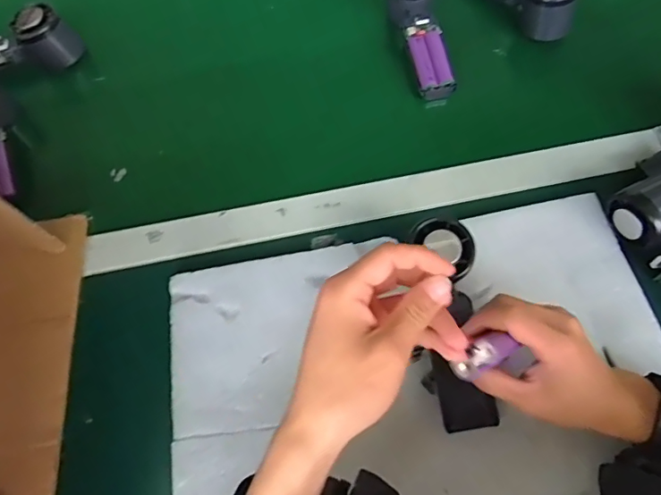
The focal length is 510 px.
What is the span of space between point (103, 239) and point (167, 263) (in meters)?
0.08

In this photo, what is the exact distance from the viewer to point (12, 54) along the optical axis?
1.921 ft

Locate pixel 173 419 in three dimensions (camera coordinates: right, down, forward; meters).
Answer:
(-0.125, 0.138, 0.418)

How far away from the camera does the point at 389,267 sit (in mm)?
283

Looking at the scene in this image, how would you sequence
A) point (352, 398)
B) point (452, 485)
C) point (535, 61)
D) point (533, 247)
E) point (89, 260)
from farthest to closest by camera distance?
point (535, 61) → point (89, 260) → point (533, 247) → point (452, 485) → point (352, 398)

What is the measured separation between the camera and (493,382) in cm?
34.4

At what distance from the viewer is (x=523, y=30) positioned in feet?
1.86

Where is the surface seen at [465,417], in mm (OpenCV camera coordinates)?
(104, 130, 386)

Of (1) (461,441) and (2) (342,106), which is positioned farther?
(2) (342,106)

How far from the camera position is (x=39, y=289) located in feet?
1.57

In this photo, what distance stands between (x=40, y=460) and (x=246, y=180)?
0.36 meters

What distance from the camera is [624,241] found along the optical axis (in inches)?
17.12

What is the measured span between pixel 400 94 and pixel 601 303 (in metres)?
0.34

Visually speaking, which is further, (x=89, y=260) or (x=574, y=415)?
(x=89, y=260)

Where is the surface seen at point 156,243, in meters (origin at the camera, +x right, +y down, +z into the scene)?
(-0.166, -0.004, 0.496)

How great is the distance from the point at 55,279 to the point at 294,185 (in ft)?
0.96

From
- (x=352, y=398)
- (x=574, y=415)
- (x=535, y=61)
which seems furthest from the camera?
(x=535, y=61)

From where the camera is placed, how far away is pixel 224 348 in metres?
0.44

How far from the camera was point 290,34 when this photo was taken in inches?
24.12

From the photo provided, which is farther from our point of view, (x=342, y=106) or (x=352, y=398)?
(x=342, y=106)

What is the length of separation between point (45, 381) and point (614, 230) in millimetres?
513

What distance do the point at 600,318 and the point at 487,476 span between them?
0.16 m

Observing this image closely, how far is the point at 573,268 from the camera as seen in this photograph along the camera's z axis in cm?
44.0
